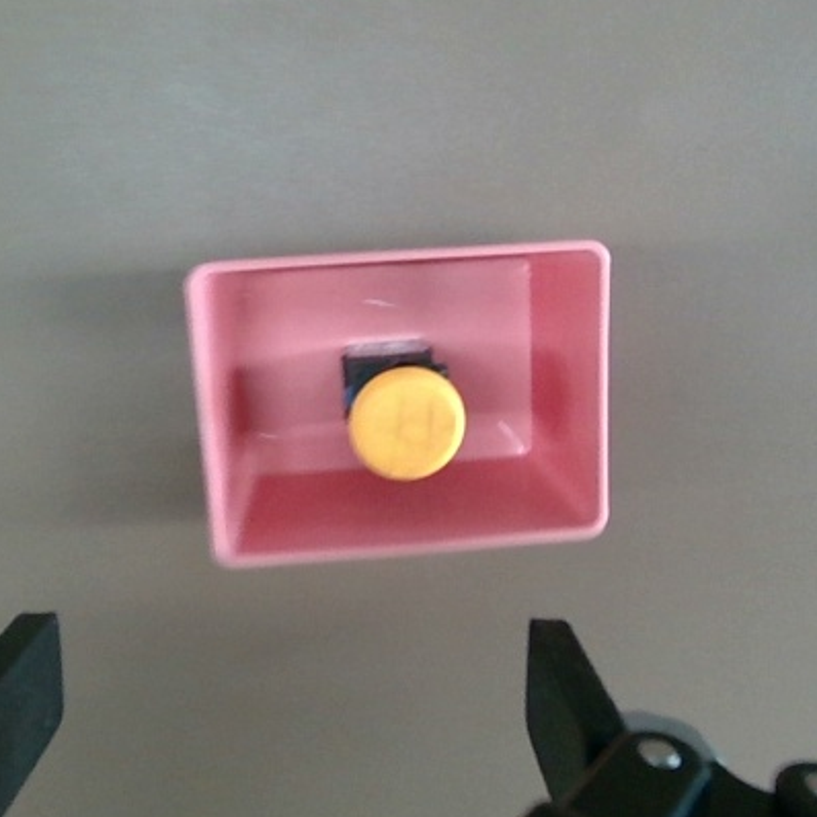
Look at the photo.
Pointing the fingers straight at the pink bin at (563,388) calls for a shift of 9.5 centimeters right and 2.7 centimeters up.
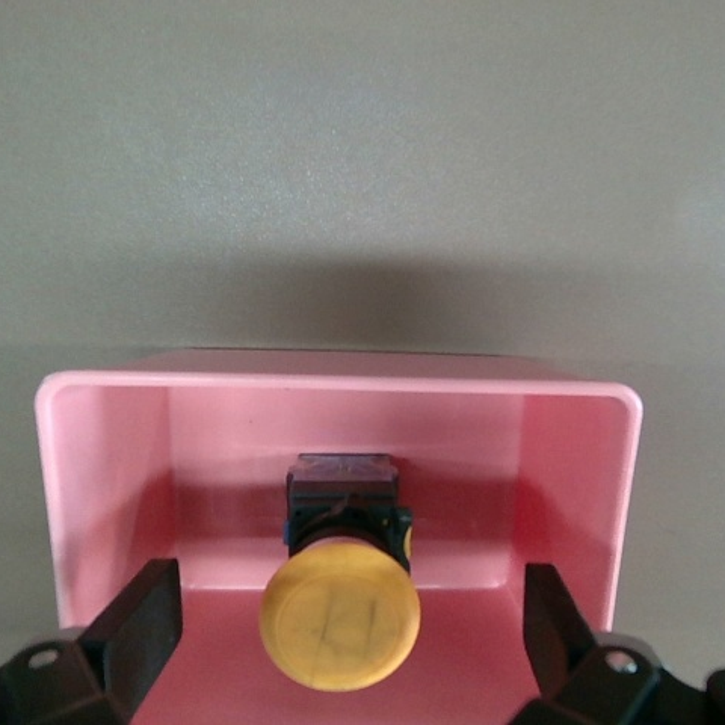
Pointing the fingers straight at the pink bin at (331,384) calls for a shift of 0.5 centimeters left and 5.7 centimeters up.
